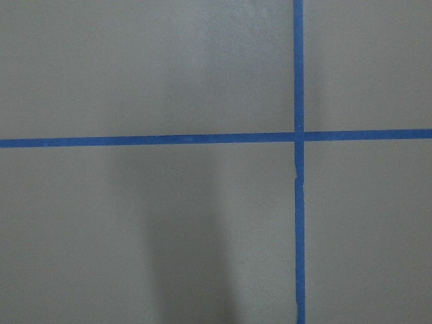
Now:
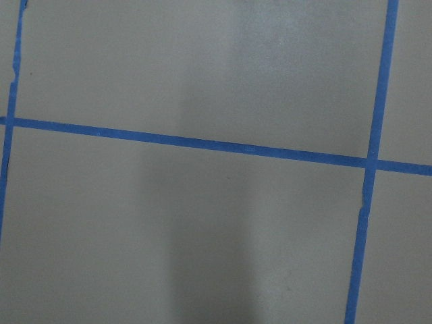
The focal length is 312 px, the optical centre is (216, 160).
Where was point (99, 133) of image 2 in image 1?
[46, 143]
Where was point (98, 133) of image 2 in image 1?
[44, 144]
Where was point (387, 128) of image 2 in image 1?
[308, 102]
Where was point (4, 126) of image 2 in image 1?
out of view
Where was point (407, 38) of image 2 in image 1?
[315, 16]
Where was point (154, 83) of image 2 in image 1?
[91, 89]
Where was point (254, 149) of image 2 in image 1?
[192, 138]
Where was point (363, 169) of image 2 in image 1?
[293, 143]
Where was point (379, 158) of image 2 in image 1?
[305, 130]
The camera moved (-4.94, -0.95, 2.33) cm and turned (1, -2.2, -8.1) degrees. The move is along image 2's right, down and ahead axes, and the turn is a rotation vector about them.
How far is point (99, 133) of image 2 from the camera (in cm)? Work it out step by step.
Match in image 1: (46, 143)
Lens distortion: small
Without the rotation = (46, 143) rotated by (-1, 2.2, 8.1) degrees = (65, 126)
Disparity in x = 65 - 99 = -34 px
Pixels from centre = 65 - 216 = -151 px
Depth = (focal length · move right - pixels from centre · move ahead) / disparity = (312 · (-4.94) - (-151) · 2.33) / (-34) = (-1541.28 - (-351.83)) / (-34) = -1189.45 / (-34) = 35.0 cm
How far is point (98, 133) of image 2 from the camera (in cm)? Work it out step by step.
Match in image 1: (44, 144)
Lens distortion: small
Without the rotation = (44, 144) rotated by (-1, 2.2, 8.1) degrees = (63, 127)
Disparity in x = 63 - 98 = -35 px
Pixels from centre = 63 - 216 = -153 px
Depth = (focal length · move right - pixels from centre · move ahead) / disparity = (312 · (-4.94) - (-153) · 2.33) / (-35) = (-1541.28 - (-356.49)) / (-35) = -1184.79 / (-35) = 33.9 cm
